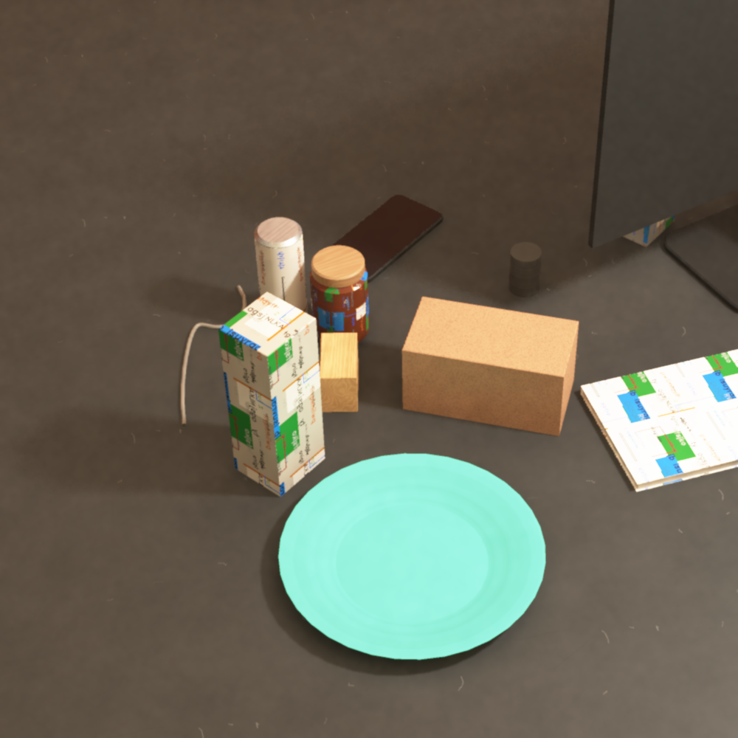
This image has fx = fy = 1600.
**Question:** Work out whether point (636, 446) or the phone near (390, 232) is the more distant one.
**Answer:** phone near (390, 232)

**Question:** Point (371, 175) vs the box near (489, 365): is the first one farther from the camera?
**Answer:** yes

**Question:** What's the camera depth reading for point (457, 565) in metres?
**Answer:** 1.58

